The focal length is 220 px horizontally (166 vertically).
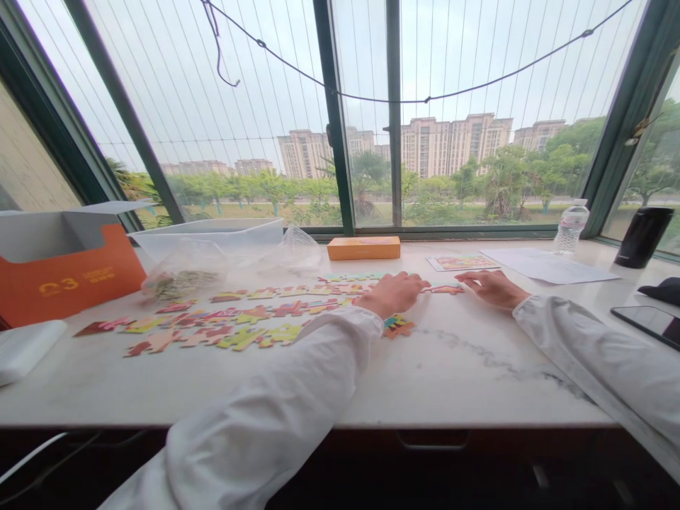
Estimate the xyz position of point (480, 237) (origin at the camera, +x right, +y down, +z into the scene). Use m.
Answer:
(0.567, -0.096, 0.809)

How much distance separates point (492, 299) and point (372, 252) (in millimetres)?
396

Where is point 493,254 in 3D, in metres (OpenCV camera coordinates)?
(0.491, -0.001, 0.634)

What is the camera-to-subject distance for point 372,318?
0.956ft

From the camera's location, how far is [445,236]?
84.0 centimetres

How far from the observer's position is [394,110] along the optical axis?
699mm

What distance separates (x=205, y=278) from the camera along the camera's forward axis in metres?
0.626

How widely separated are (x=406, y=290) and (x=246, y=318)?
0.961ft

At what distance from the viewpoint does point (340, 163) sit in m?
0.766

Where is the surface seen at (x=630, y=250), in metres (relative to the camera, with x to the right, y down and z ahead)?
(0.774, -0.013, 0.438)

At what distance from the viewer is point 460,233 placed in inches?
32.24

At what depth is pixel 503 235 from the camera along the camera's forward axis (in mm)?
787

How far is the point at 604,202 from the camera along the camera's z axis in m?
0.644

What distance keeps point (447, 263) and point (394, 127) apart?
2.091ft

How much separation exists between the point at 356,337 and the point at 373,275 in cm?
31.2

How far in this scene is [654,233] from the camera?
396 millimetres
